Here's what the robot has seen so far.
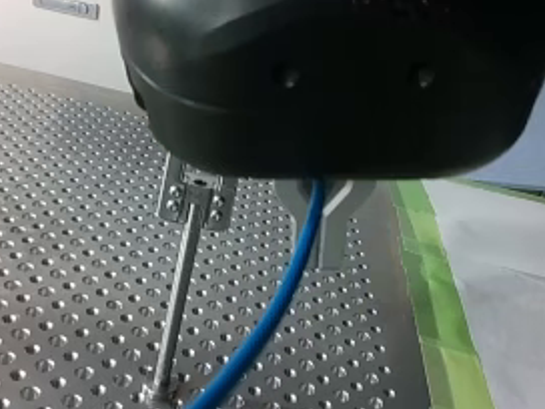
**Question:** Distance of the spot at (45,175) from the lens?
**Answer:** The scene depth at the spot at (45,175) is 0.496 m.

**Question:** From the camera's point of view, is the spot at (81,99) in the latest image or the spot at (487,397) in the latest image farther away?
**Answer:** Of the spot at (487,397) in the latest image and the spot at (81,99) in the latest image, the camera is farther from the spot at (81,99) in the latest image.

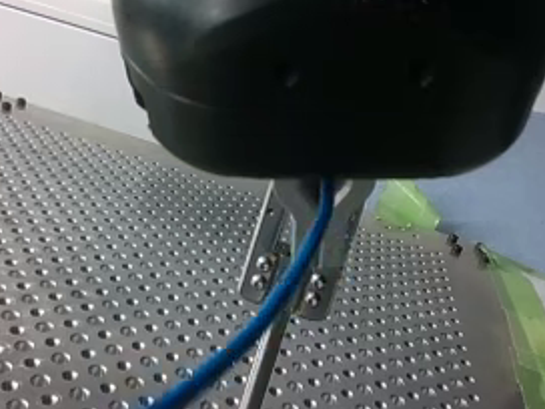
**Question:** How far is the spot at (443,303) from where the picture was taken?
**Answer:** The spot at (443,303) is at a depth of 0.499 m.

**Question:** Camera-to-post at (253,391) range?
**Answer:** Looking through the camera, the post at (253,391) is about 0.223 m away.

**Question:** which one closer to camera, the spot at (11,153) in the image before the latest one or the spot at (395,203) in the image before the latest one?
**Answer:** Checking the spot at (11,153) in the image before the latest one against the spot at (395,203) in the image before the latest one, the one with less depth is the spot at (11,153) in the image before the latest one.

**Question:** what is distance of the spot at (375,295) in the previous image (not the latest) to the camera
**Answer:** The range from the camera to the spot at (375,295) in the previous image (not the latest) is 0.448 m.

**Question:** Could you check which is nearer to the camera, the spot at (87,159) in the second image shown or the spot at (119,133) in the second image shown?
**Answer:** Between the spot at (87,159) in the second image shown and the spot at (119,133) in the second image shown, the lens is nearest to the spot at (87,159) in the second image shown.

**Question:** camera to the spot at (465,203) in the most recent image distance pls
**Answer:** In camera coordinates, the spot at (465,203) in the most recent image has a depth of 0.795 m.

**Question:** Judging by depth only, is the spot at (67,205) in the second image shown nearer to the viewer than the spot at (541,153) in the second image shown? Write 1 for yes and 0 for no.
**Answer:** 1

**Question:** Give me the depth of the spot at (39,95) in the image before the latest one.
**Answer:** The estimated depth of the spot at (39,95) in the image before the latest one from the camera is 0.650 m.

